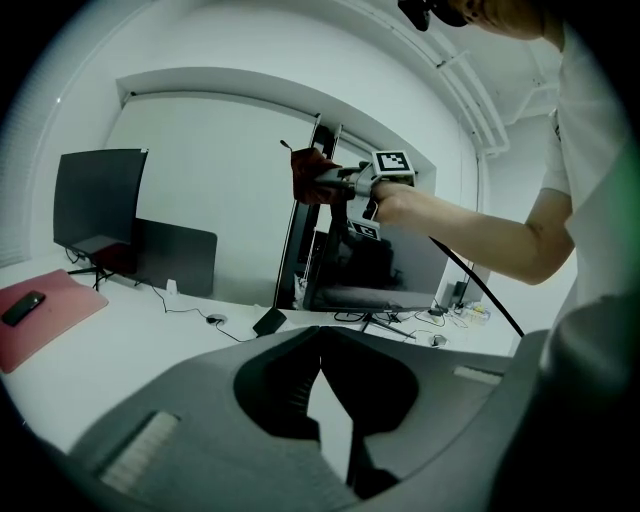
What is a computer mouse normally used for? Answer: It is used to move the pointer and click on things on a computer screen.
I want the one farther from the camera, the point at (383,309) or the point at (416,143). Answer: The point at (416,143).
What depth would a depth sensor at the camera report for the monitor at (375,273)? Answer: 0.468 meters.
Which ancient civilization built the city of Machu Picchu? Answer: The Inca built Machu Picchu in the 15th century.
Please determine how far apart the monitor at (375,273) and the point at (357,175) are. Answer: 0.319 meters.
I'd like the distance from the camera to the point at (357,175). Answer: 0.254 meters.
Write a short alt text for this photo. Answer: Person holding a marked gripper over a desk
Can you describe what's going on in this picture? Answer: A fisheye view shows a white desk with dark screens, cables and a pink mat in a pale room. A person in a white top is reaching across with a hand-held device that has black-and-white square markers on it, and it is gripping something dark reddish-brown. Black gripper jaws are visible at the bottom of the view.
